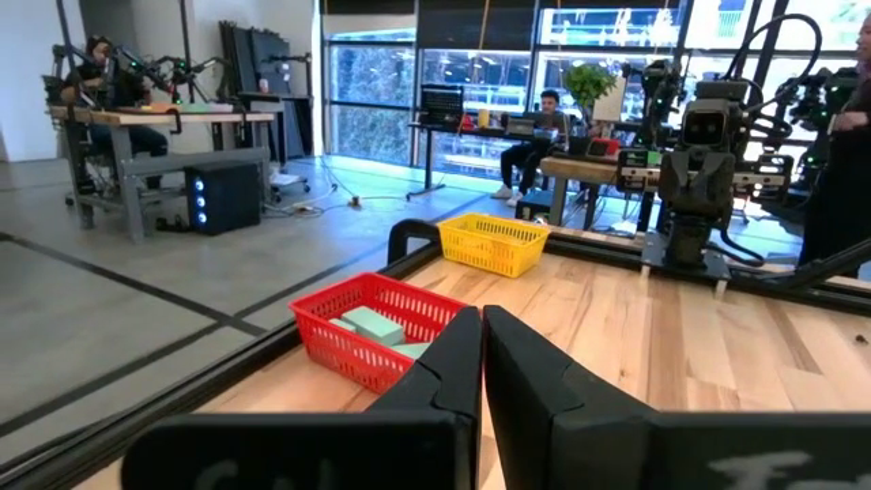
To land the fingertips on the light blue block at 379,328, translate the gripper 0.070 m to the left, 0.162 m down and 0.278 m forward.
